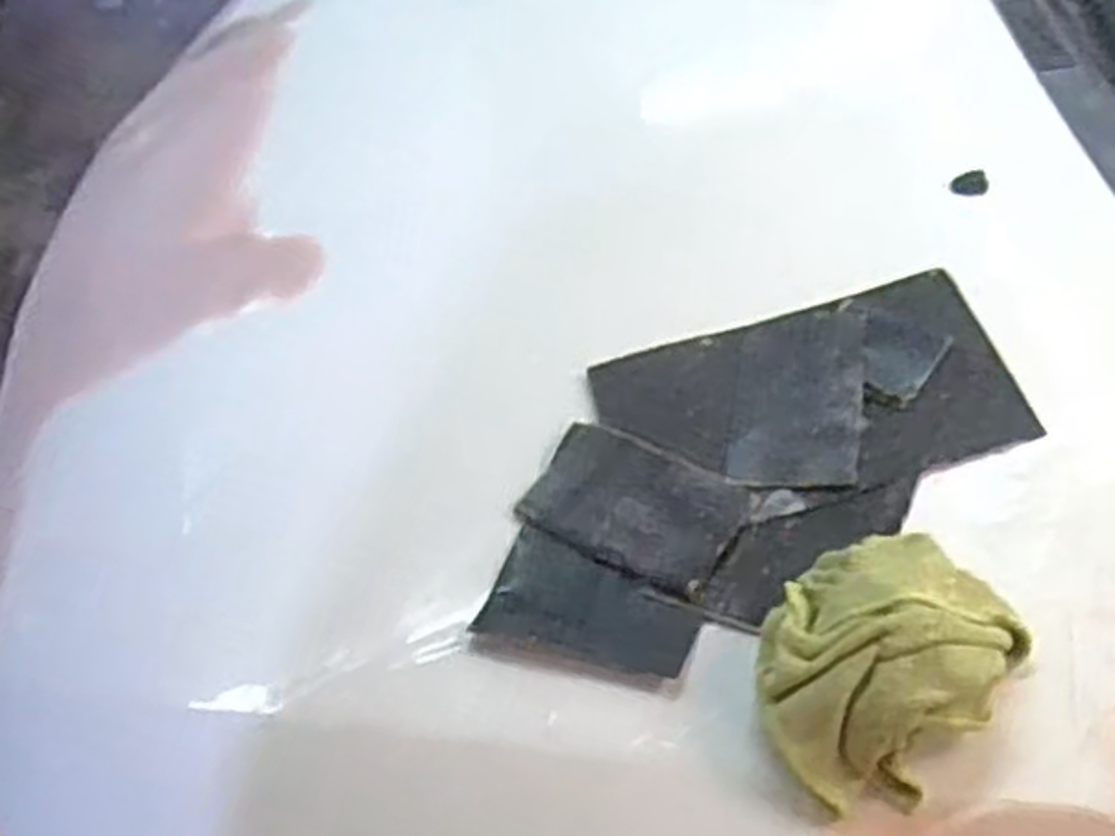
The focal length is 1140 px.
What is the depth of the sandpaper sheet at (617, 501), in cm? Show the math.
Edges: (546, 465), (729, 550)
True span: about 10.7 cm
Span in pixels = sqrt((729 - 546)^2 + (550 - 465)^2) = 202 px
Distance from the camera = focal length * true span / span in pixels = 1140 * 10.7 / 202 = 60.4 cm
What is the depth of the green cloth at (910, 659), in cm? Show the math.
Edges: (978, 576), (797, 786)
True span: about 12.5 cm
Span in pixels = sqrt((978 - 797)^2 + (786 - 576)^2) = 277 px
Distance from the camera = focal length * true span / span in pixels = 1140 * 12.5 / 277 = 51.4 cm
